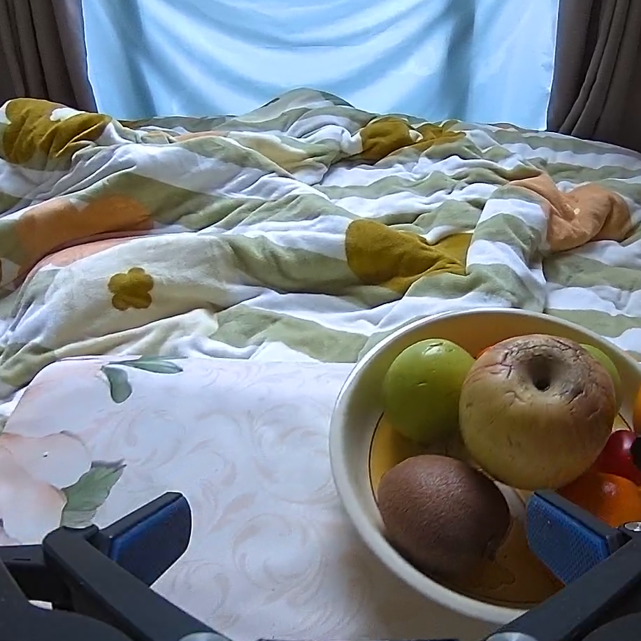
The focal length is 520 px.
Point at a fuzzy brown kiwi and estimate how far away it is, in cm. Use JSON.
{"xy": [442, 512], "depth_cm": 21.1}
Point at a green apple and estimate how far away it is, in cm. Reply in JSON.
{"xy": [421, 390], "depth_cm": 25.4}
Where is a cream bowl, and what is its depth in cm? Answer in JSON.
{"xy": [351, 407], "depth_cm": 26.7}
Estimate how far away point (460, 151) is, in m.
0.926
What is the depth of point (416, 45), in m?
1.164
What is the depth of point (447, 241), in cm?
74.5
